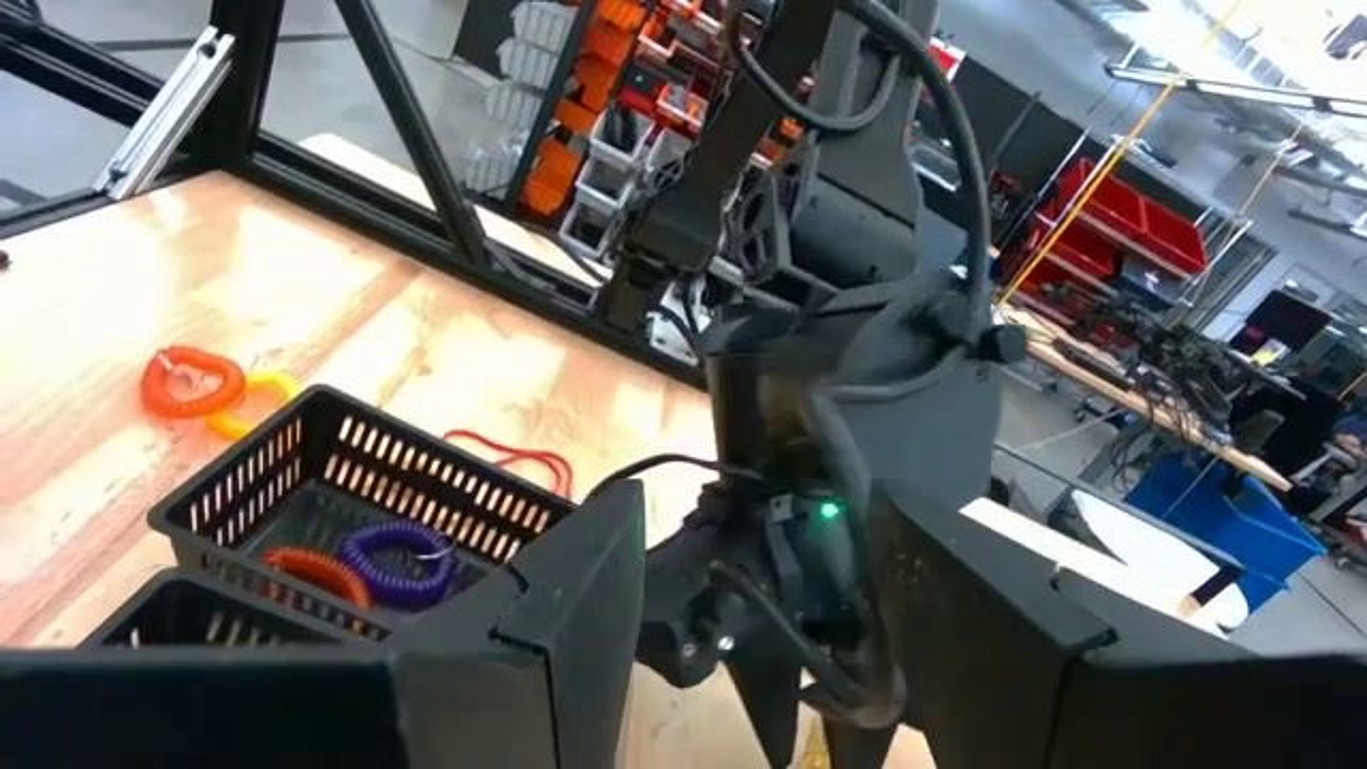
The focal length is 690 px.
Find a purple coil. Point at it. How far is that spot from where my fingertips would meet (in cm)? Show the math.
Where the fingertips would meet: at (753, 505), depth ~ 10.9 cm
Purple coil: at (396, 590), depth ~ 32.5 cm
Forward = object depth - fingertip depth = 32.5 - 10.9 = 21.6 cm
Right of the fingertips ~ -14.8 cm
Down from the fingertips ~ 7.7 cm
Distance = sqrt(forward**2 + right**2 + down**2) = sqrt(21.6**2 + (-14.8)**2 + 7.7**2) = 27.3 cm
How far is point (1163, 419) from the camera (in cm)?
228.3
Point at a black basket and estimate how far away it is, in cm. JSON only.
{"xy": [334, 471], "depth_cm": 35.9}
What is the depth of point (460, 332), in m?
0.548
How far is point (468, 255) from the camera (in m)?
0.612
